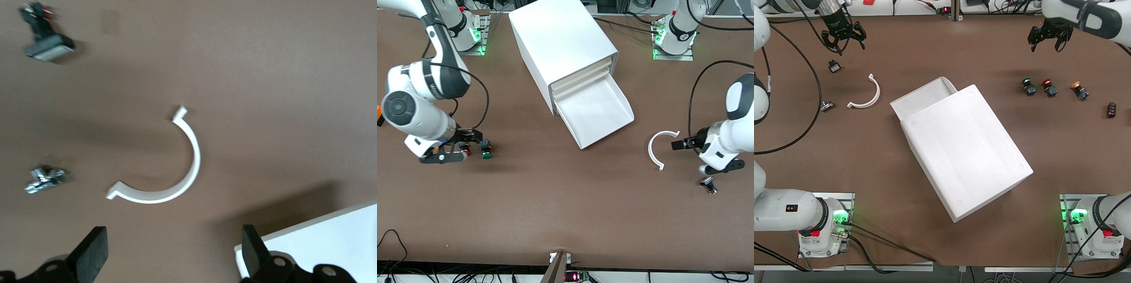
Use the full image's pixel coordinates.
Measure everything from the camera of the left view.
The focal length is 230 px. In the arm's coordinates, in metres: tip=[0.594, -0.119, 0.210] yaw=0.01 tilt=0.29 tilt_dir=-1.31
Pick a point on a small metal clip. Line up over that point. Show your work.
Small metal clip: at (44, 179)
Spot straight below the gripper: (173, 135)
Gap right in the picture ≈ -0.204 m
Gap up in the picture ≈ -0.059 m
Picture right, in the arm's axes = (cos(yaw), sin(yaw)) = (cos(0.01), sin(0.01)) = (1.000, 0.010)
Picture up, in the arm's axes = (-sin(yaw), cos(yaw)) = (-0.010, 1.000)
Move = gap right * picture right + gap up * picture up = -0.204 * (1.000, 0.010) + (-0.059) * (-0.010, 1.000) = (-0.203, -0.061) m
Target = tip + move = (0.594, -0.119) + (-0.203, -0.061) = (0.391, -0.180) m
Length of the move = sqrt((-0.203)^2 + (-0.061)^2) = 0.212 m
Lined up before moving (within 0.02 m)? 0.212 >= 0.02, so no
